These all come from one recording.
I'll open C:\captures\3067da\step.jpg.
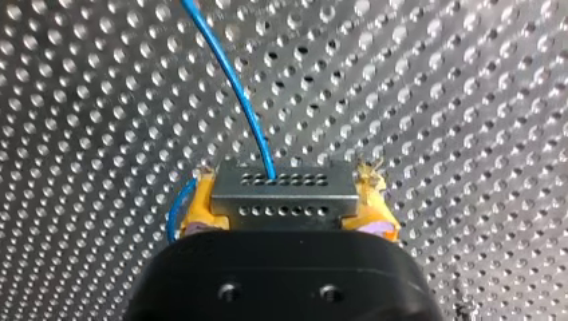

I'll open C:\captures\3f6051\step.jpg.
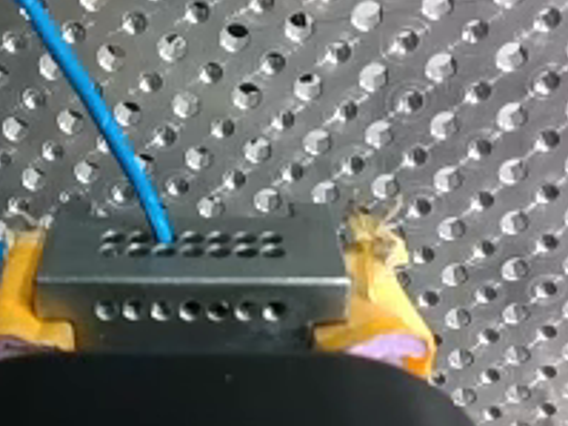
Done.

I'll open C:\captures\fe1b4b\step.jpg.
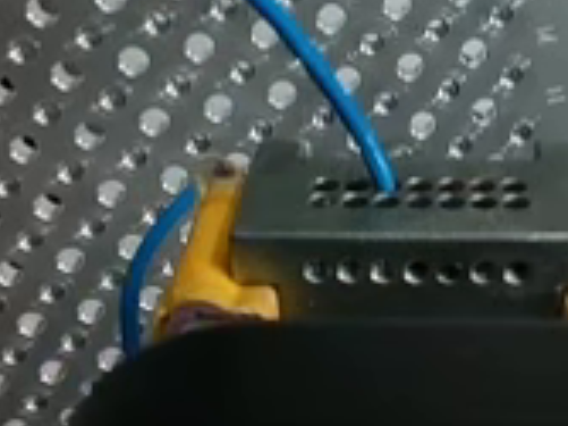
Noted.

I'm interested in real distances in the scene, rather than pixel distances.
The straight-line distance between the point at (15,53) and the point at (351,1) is 10.6 cm.
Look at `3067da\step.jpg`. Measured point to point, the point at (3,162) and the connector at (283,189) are 30.9 cm apart.
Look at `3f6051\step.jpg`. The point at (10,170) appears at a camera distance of 29.3 cm.
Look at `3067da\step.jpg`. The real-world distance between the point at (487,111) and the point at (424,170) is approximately 5.7 cm.
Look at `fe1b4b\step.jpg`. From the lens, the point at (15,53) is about 33.3 cm away.
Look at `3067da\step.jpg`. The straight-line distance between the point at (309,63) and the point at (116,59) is 13.0 cm.
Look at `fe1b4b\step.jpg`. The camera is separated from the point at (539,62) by 33.4 cm.
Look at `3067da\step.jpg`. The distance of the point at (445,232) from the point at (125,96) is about 26.3 cm.
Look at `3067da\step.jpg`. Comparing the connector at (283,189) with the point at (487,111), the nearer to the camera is the connector at (283,189).
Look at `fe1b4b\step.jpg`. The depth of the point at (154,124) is 35.0 cm.
